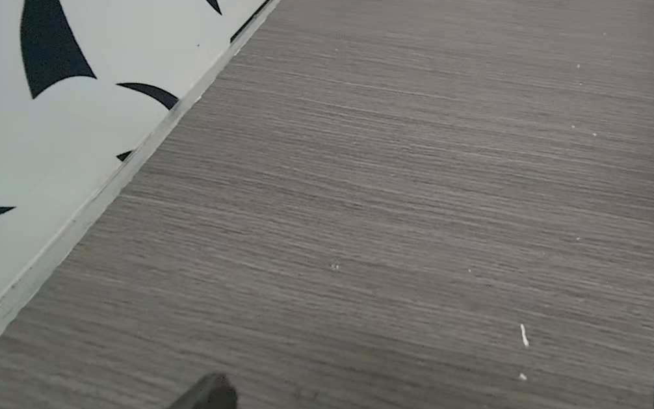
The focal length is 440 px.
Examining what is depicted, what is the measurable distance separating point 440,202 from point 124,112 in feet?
0.878

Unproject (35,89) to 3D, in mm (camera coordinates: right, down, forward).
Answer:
(-177, -71, 327)

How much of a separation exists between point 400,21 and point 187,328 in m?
0.276

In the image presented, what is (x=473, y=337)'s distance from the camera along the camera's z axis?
0.208m

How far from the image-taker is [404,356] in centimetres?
21.2

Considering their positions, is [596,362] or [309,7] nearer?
[596,362]

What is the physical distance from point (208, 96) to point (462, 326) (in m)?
0.241

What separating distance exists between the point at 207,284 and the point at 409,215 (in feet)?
0.367

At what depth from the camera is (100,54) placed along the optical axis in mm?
360

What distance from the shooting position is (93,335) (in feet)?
0.833

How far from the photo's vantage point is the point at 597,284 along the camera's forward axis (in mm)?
206

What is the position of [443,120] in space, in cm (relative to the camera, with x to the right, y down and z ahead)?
(8.3, -5.6, 29.5)

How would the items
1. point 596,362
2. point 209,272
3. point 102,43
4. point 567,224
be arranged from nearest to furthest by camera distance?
point 596,362, point 567,224, point 209,272, point 102,43

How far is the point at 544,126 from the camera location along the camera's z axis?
27.4 centimetres

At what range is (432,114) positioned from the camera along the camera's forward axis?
30.0 centimetres

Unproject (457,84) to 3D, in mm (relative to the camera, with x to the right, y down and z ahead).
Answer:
(100, -86, 314)

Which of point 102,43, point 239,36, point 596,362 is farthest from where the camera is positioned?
point 239,36

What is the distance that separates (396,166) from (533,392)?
0.475 feet

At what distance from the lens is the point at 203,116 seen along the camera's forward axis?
0.335m

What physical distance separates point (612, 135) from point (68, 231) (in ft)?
1.276

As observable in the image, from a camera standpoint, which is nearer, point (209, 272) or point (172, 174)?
point (209, 272)

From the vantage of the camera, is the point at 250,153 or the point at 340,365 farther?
the point at 250,153

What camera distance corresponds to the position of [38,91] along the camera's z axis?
32.9 centimetres
